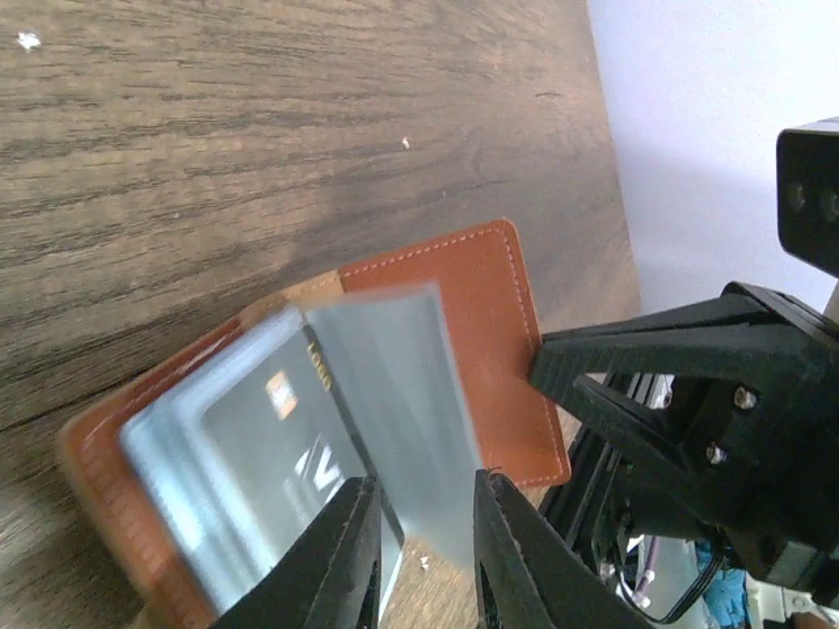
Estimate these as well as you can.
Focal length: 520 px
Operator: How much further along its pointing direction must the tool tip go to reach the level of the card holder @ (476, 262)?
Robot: 8.5 centimetres
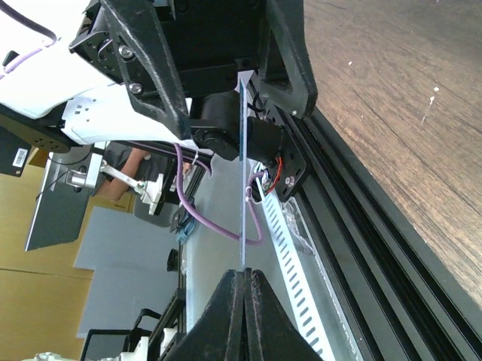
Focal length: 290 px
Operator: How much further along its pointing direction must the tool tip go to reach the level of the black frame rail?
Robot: 9.3 centimetres
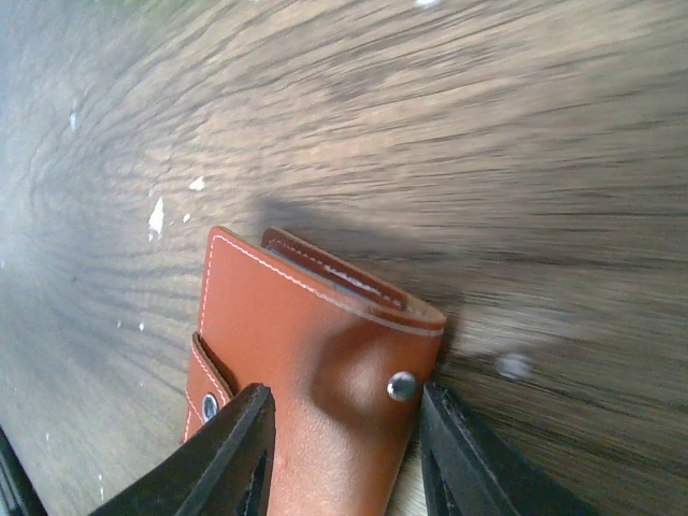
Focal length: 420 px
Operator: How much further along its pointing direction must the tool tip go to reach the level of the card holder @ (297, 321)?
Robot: 1.6 centimetres
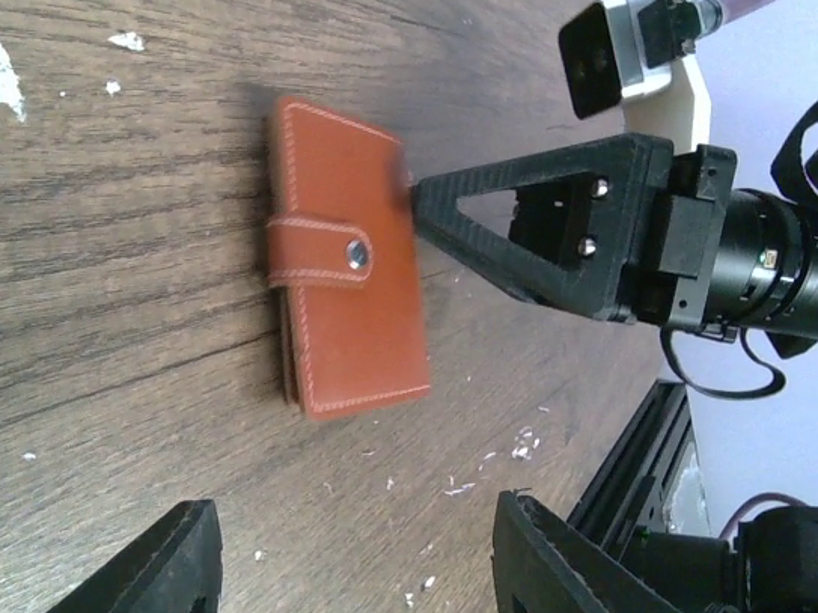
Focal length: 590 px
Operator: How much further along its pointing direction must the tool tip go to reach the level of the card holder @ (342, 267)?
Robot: 11.5 centimetres
